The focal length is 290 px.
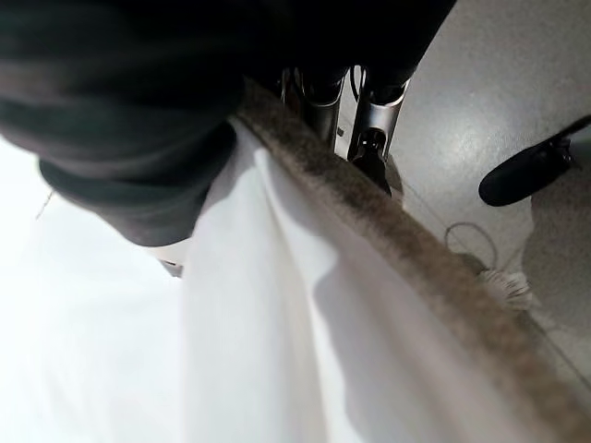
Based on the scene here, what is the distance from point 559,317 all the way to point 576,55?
46.1cm

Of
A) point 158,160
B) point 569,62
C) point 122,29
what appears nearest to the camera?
point 122,29

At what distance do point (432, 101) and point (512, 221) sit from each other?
0.906 feet

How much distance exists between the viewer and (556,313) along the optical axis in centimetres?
55.8

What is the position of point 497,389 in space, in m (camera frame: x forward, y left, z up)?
(0.059, -0.043, -0.031)

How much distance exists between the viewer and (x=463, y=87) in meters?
0.536

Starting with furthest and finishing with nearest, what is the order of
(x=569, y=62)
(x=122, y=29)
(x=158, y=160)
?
1. (x=569, y=62)
2. (x=158, y=160)
3. (x=122, y=29)

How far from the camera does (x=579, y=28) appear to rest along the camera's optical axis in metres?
0.435

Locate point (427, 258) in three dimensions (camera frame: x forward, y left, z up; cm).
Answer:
(6.9, -3.5, -0.6)

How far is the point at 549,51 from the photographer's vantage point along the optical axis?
465 millimetres

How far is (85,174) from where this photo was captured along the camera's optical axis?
0.070 meters

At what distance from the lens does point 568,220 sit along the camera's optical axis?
0.514 meters

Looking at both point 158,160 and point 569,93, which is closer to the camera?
point 158,160

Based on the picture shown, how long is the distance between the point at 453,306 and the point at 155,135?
7.5cm

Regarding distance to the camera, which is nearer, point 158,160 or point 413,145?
point 158,160

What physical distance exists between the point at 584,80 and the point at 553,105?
5.1cm

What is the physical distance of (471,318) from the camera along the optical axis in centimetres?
6.4

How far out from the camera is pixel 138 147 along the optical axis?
63 millimetres

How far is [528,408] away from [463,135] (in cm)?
62.4

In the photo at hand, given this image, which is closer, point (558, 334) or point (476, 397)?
point (476, 397)

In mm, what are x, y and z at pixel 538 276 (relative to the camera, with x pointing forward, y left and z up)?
(557, -492, -78)

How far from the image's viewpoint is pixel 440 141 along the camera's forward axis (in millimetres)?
575
